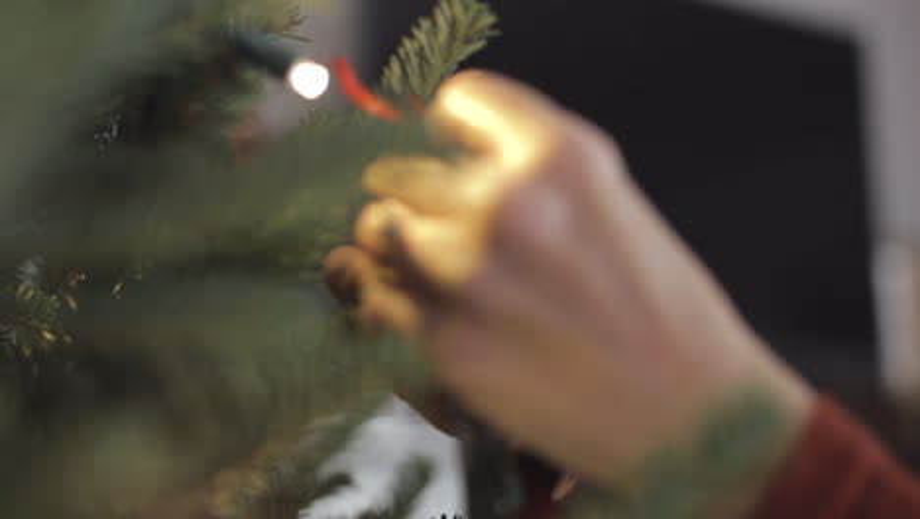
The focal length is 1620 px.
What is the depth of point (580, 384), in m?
0.473
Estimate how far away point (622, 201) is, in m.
0.476
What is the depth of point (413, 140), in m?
0.419
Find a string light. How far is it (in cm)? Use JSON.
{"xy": [284, 63], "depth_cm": 51.7}
